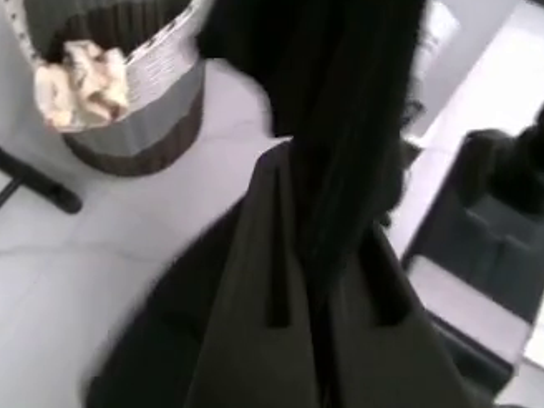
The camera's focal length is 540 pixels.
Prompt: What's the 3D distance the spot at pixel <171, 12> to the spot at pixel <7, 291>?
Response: 65.7 centimetres

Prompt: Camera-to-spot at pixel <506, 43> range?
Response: 149.6 centimetres

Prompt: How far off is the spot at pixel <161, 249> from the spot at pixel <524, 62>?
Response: 109.9 centimetres

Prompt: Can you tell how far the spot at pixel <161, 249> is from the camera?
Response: 108.7 centimetres

